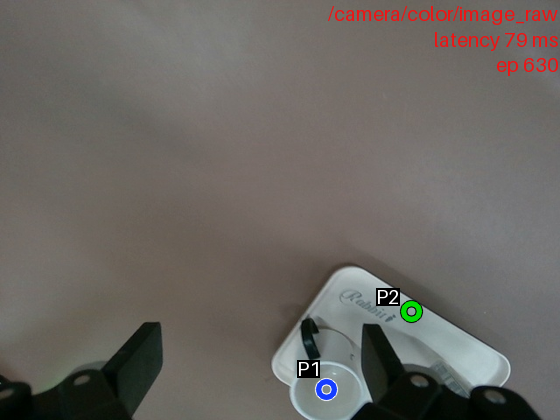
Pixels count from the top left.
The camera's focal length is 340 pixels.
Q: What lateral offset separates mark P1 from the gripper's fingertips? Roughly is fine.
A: 7 centimetres right
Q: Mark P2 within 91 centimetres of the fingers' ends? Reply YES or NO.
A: YES
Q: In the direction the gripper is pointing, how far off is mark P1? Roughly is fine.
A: approx. 30 centimetres
